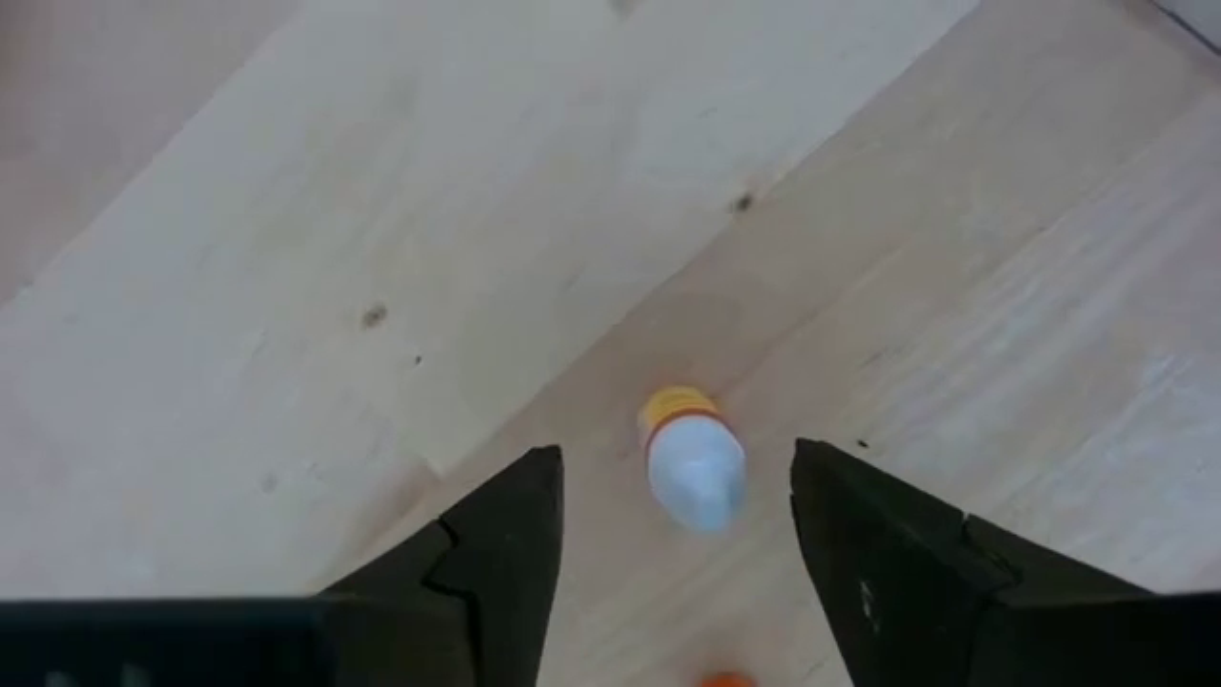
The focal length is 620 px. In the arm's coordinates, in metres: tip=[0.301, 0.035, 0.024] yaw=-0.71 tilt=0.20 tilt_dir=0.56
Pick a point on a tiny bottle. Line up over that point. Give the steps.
Tiny bottle: at (693, 449)
Where the gripper would land: (672, 457)
Offset right in the picture: about 0.002 m
Offset up in the picture: about 0.003 m
Picture right, in the arm's axes = (cos(yaw), sin(yaw)) = (cos(-0.71), sin(-0.71)) = (0.758, -0.652)
Picture up, in the arm's axes = (-sin(yaw), cos(yaw)) = (0.652, 0.758)
Move = offset right * picture right + offset up * picture up = 0.002 * (0.758, -0.652) + 0.003 * (0.652, 0.758) = (0.003, 0.001) m
New position = tip + move = (0.301, 0.035) + (0.003, 0.001) = (0.304, 0.036) m
Length of the move = sqrt(0.003^2 + 0.001^2) = 0.003 m
Lined up before moving (within 0.02 m)? 0.003 < 0.02, so yes
